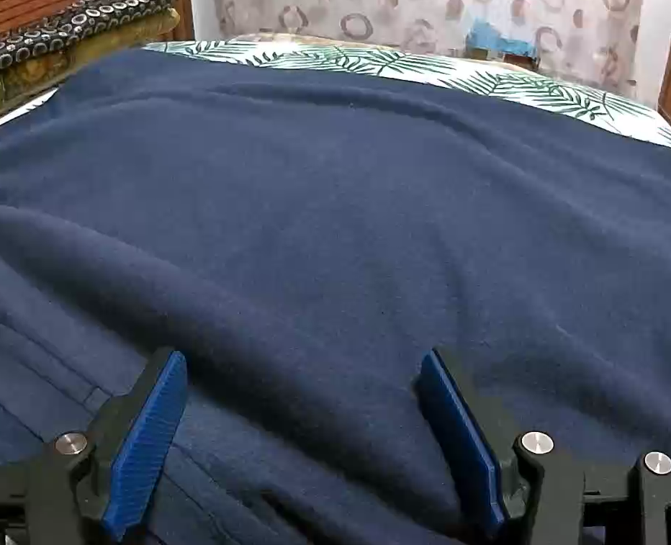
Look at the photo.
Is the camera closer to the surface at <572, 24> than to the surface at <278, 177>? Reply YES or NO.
NO
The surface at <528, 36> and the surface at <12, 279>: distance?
210.4 cm
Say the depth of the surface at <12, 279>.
12.6 cm
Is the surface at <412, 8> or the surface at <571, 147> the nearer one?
the surface at <571, 147>
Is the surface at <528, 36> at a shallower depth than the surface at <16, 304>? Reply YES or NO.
NO
